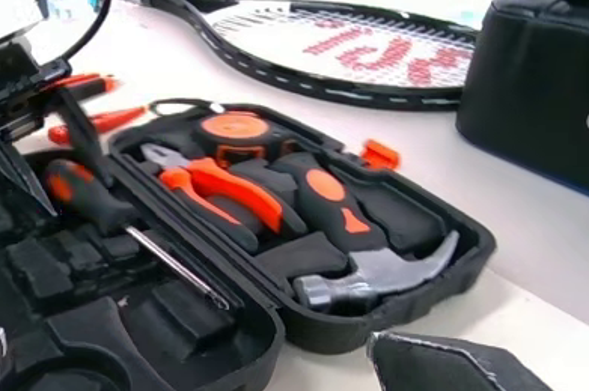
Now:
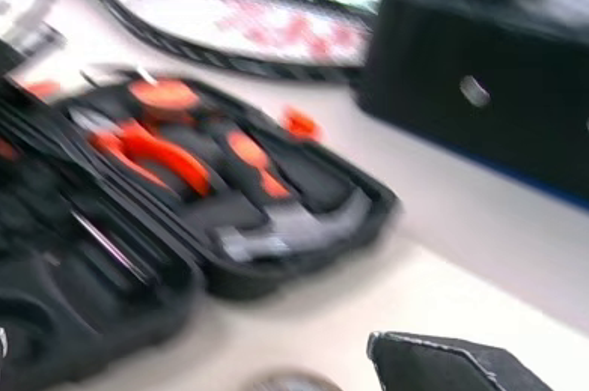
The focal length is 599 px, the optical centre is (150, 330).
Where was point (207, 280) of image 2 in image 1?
[285, 328]
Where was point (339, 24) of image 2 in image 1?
[444, 46]
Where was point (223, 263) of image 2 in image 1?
[300, 308]
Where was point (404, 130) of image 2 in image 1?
[513, 161]
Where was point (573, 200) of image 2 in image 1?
out of view
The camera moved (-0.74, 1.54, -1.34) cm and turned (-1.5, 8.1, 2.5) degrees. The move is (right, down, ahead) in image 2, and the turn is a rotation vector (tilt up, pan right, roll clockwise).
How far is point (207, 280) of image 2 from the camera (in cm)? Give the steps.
In image 1: (285, 328)
Lens distortion: small
Corrected for the turn = (285, 328) rotated by (1.5, -8.1, -2.5) degrees = (198, 309)
Disparity in y = 309 - 280 = 29 px
Pixels from centre = 309 - 330 = -21 px
Depth = (focal length * move down - pixels from centre * move ahead) / disparity = (599 * 1.54 - (-21) * (-1.34)) / 29 = (922.46 - 28.14) / 29 = 894.32 / 29 = 30.8 cm
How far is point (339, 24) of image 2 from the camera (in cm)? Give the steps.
In image 1: (444, 46)
Lens distortion: small
Corrected for the turn = (444, 46) rotated by (1.5, -8.1, -2.5) degrees = (336, 33)
Disparity in y = 33 - 24 = 9 px, too small to triangulate
Depth: about 64.4 cm
